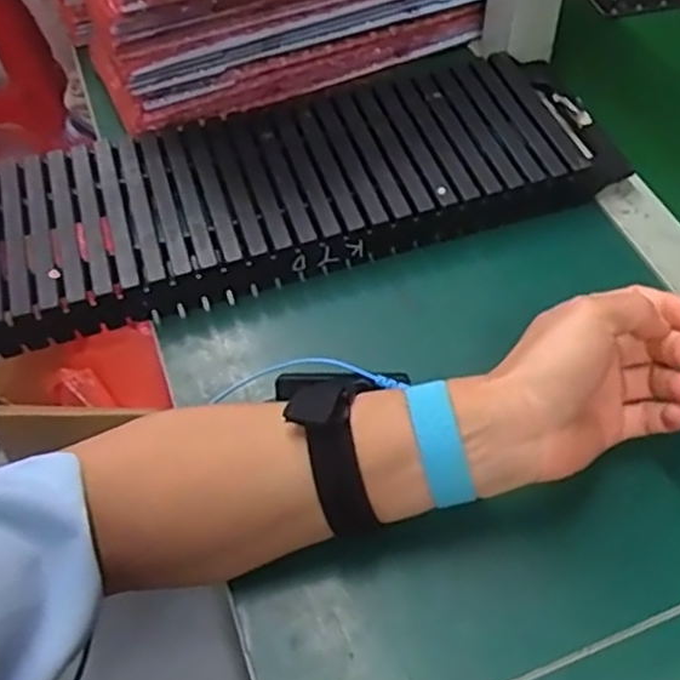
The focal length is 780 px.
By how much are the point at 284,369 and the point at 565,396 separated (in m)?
0.147

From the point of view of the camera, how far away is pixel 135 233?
1.587 ft

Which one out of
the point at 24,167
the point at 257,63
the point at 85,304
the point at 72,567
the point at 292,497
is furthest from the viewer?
the point at 257,63

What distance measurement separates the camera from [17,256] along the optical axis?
0.500 metres

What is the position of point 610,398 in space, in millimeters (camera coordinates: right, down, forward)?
(136, 29, 390)

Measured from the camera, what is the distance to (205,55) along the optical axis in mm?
552

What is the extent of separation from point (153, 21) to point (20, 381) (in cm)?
67.3

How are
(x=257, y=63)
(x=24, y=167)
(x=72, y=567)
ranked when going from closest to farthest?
1. (x=72, y=567)
2. (x=24, y=167)
3. (x=257, y=63)

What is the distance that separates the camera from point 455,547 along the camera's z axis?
1.258 feet

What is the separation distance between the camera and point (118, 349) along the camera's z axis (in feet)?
3.610

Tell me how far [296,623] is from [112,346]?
2.582 ft

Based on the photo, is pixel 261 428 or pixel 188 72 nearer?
pixel 261 428

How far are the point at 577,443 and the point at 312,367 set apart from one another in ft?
0.455

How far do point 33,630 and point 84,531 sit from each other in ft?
0.132

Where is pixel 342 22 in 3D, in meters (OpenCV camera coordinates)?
(0.002, -0.236, 0.575)

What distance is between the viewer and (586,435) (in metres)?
0.357

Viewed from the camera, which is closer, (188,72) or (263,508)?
(263,508)

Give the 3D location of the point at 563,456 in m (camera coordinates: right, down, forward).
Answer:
(0.101, 0.053, 0.353)

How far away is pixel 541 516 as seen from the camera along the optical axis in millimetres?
390

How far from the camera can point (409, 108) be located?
54.0cm

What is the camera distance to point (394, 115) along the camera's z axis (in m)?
0.536

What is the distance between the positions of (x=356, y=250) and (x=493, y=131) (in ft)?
0.430

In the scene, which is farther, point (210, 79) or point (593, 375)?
point (210, 79)
